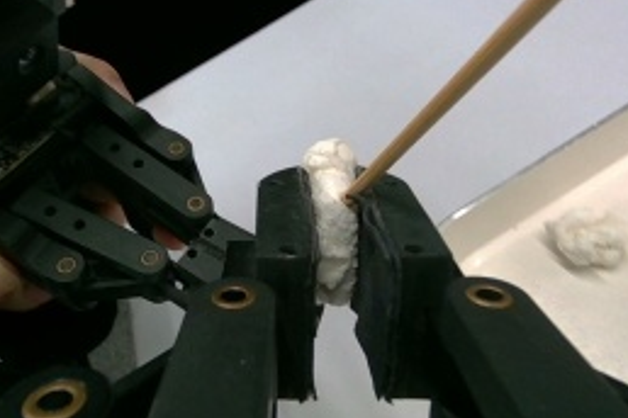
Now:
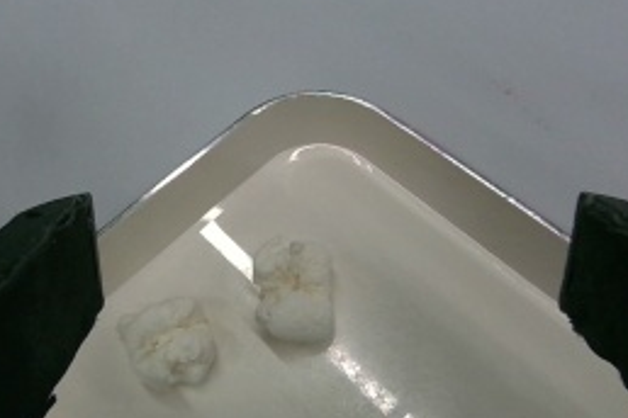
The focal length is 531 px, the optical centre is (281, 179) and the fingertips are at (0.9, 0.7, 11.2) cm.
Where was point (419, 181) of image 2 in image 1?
out of view
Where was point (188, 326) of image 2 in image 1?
[604, 224]
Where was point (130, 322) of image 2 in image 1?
[556, 221]
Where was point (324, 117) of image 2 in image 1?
out of view
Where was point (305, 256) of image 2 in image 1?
out of view
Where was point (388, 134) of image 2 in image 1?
out of view
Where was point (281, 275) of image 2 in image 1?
out of view
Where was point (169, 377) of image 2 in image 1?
[592, 253]
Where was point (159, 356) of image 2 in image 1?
[583, 238]
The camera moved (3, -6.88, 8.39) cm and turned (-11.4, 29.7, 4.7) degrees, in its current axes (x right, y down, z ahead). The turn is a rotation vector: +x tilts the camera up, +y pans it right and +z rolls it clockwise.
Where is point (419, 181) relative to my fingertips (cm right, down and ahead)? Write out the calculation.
In image 1: out of view, so can't triangulate
Estimated depth ≈ 15.5 cm
Right of the camera = (x − centre x) × depth ÷ focal length = (419 − 281) × 15.5 ÷ 531 = 4.0 cm
Down from the camera = (y − centre y) × depth ÷ focal length = (181 − 179) × 15.5 ÷ 531 = 0.1 cm
From the fingertips = (right, down, depth) − fingertips = (4.0, 0.1, 15.5) − (0.9, 0.7, 11.2) = (3.1, -0.6, 4.3) cm
Is that point where the fingertips would close? no
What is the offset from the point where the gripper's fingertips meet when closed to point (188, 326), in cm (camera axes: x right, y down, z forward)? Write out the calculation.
In image 1: (604, 224)
Lens distortion: small
With the camera's turn undone = (604, 224) rotated by (11.4, -29.7, -4.7) degrees = (294, 104)
Shift in y = 104 − 326 = -222 px
Pixels from centre = 104 − 179 = -75 px
Depth = (focal length × move down − pixels from centre × move ahead) ÷ shift = (531 × (-6.88) − (-75) × 8.39) ÷ (-222) = (-3653.28 − (-629.25)) ÷ (-222) = -3024.03 ÷ (-222) = 13.6 cm
Right of the camera = (x − centre x) × depth ÷ focal length = (188 − 281) × 13.6 ÷ 531 = -2.4 cm
Down from the camera = (y − centre y) × depth ÷ focal length = (326 − 179) × 13.6 ÷ 531 = 3.8 cm
From the fingertips = (right, down, depth) − fingertips = (-2.4, 3.8, 13.6) − (0.9, 0.7, 11.2) = (-3.3, 3.1, 2.4) cm
Is that point where the fingertips would close? no
